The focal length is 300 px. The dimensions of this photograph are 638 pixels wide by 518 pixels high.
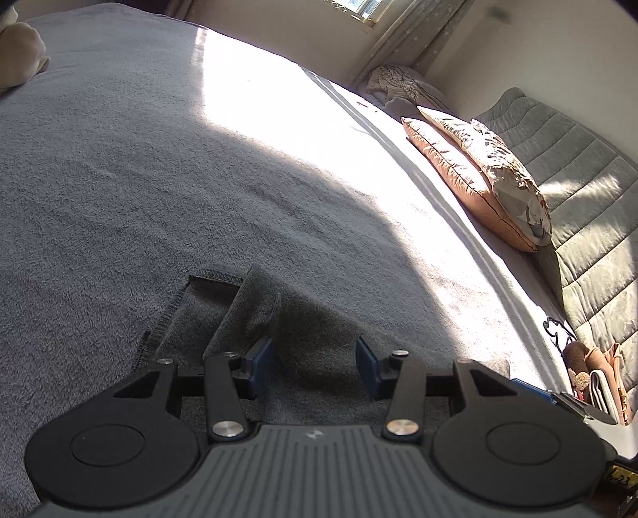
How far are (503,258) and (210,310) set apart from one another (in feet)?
2.54

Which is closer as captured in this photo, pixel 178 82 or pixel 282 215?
pixel 282 215

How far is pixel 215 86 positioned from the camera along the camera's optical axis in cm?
45.3

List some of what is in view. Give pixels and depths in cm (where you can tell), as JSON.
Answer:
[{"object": "quilted headboard", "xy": [591, 191]}, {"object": "grey bed cover", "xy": [158, 179], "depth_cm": 22.7}, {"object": "dark grey garment", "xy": [311, 338], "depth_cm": 17.2}]

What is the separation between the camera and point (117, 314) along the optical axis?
0.14m

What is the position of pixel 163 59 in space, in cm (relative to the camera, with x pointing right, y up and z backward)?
(-32.2, 45.1, -45.4)

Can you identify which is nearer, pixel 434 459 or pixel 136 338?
pixel 434 459

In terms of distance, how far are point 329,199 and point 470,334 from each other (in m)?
0.25

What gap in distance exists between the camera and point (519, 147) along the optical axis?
3.483 ft

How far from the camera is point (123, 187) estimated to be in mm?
200

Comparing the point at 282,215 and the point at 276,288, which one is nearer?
the point at 276,288

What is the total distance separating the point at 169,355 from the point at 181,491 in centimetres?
10.8

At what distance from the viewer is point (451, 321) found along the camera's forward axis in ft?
1.09

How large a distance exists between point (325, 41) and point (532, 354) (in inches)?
93.67

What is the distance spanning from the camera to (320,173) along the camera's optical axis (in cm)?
40.3

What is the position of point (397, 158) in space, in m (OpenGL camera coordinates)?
(0.223, 0.297, -0.727)

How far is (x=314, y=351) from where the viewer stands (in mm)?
170

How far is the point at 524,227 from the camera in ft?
2.46
